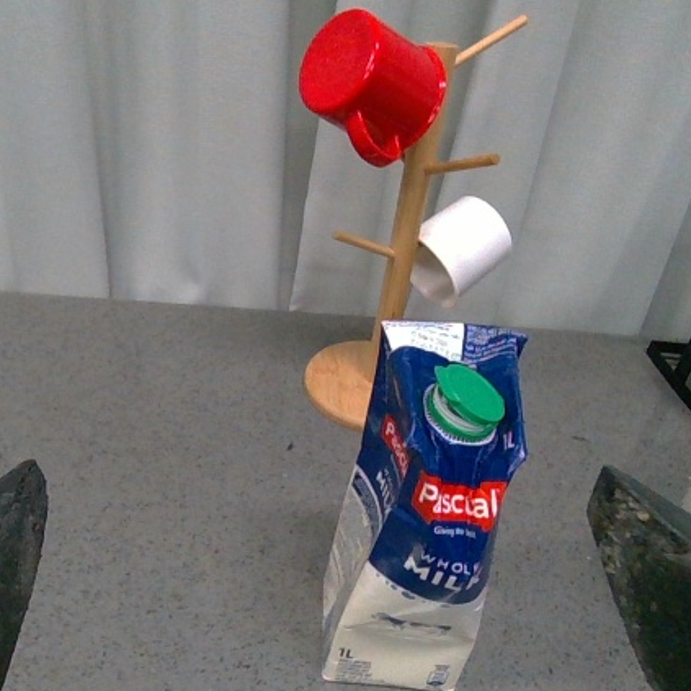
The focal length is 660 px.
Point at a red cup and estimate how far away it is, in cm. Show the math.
Pixel: (374, 84)
Edges: (319, 32), (427, 130)
Span in pixels = sqrt((427 - 319)^2 + (130 - 32)^2) = 146 px
Physical span ≈ 9.2 cm
Depth = focal length * physical span / span in pixels = 660 * 9.2 / 146 = 41.6 cm
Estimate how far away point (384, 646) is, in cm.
33.5
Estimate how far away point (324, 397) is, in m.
0.570
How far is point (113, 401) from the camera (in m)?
0.564
